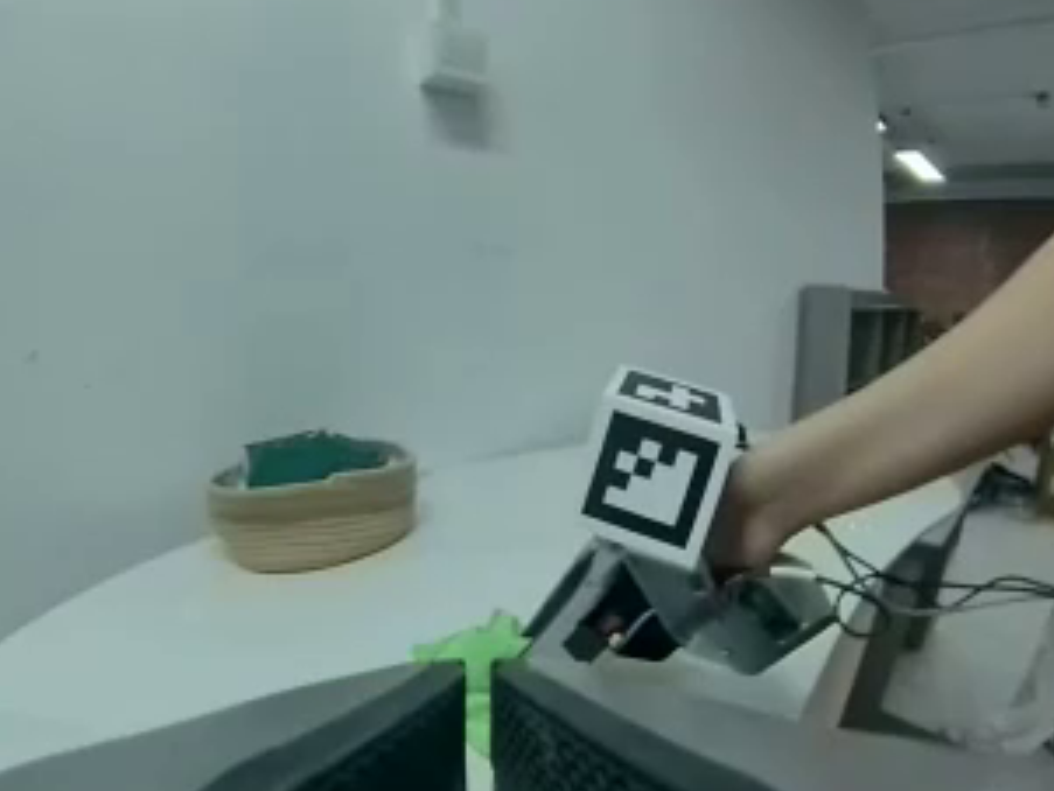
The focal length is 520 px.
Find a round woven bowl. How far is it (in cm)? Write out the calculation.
Pixel: (334, 519)
Edges: (214, 526), (415, 498)
Size in the image = sqrt((415 - 214)^2 + (526 - 498)^2) = 203 px
Real size ≈ 20.4 cm
Distance from the camera = focal length * real size / size in the image = 520 * 20.4 / 203 = 52.3 cm
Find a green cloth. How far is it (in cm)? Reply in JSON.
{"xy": [498, 638], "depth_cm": 31.3}
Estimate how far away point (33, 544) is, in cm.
48.5
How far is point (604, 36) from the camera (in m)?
0.83
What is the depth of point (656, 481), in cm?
22.5
